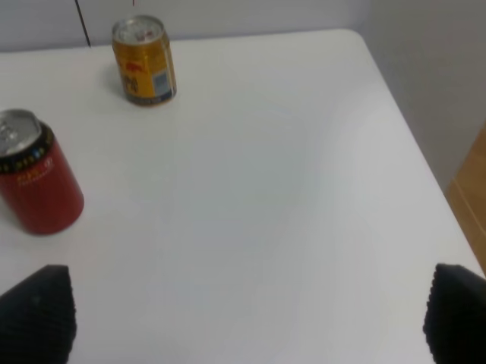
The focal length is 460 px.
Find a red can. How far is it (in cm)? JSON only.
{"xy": [34, 183], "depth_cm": 39.1}
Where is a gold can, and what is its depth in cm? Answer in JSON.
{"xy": [145, 61], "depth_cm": 51.7}
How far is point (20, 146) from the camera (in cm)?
37.3
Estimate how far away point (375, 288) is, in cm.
40.9
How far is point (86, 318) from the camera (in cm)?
10.9
